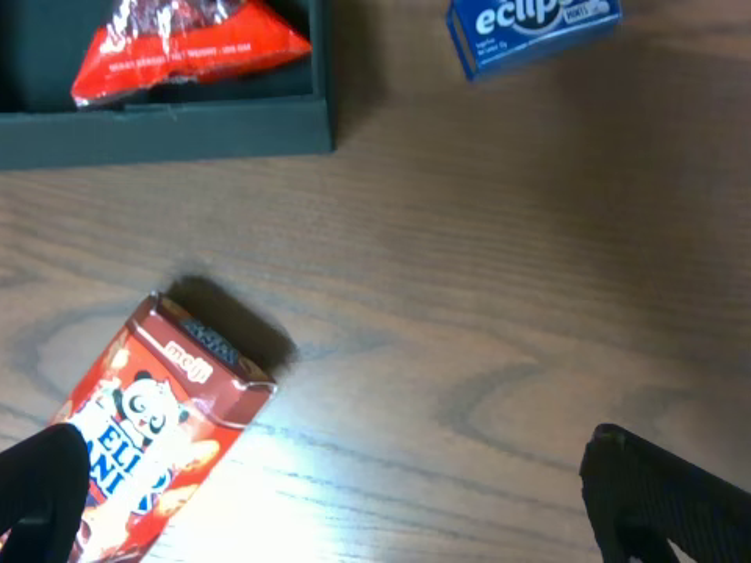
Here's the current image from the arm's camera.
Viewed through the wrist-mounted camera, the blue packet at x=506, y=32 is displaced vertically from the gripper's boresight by 0.079 m up.
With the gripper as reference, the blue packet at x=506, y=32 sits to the right.
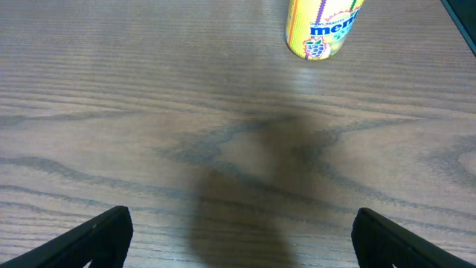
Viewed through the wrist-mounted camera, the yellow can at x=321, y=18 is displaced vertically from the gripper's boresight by 0.070 m up.
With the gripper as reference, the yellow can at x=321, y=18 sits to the right.
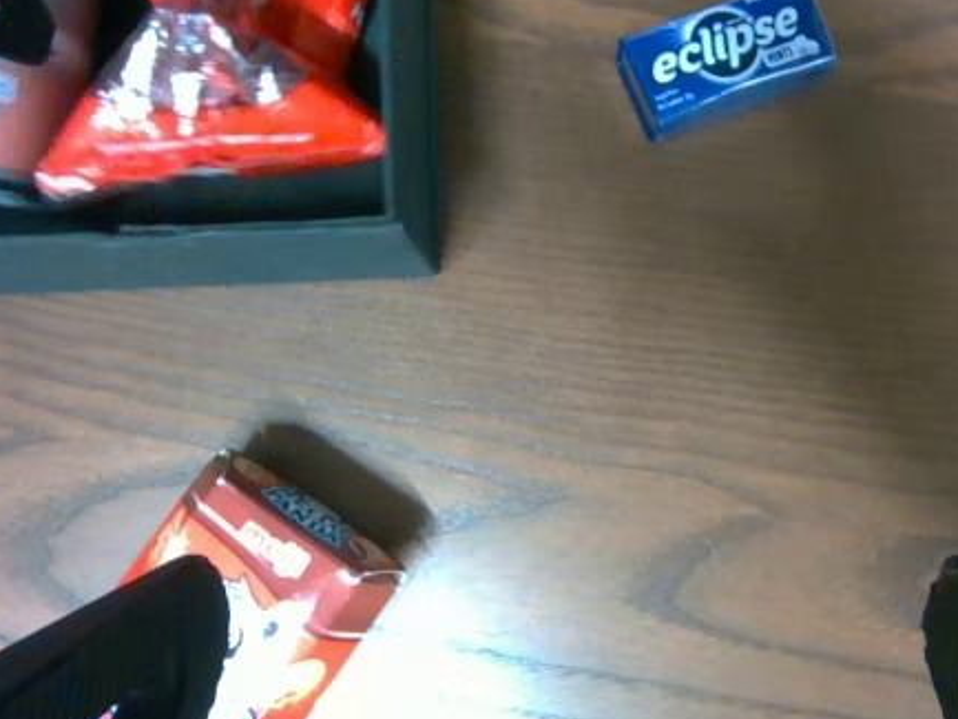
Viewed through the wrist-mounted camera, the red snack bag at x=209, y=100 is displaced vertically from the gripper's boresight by 0.049 m up.
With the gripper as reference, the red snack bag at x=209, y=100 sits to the left.
